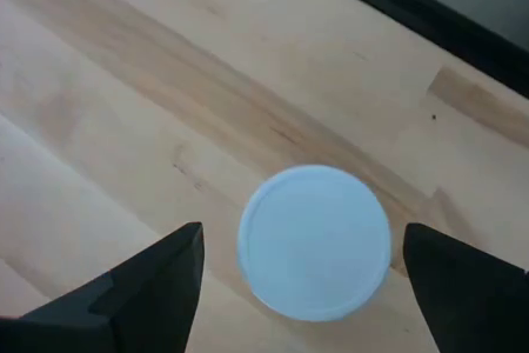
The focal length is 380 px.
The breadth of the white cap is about 35 millimeters.
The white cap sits 88 millimeters from the camera.
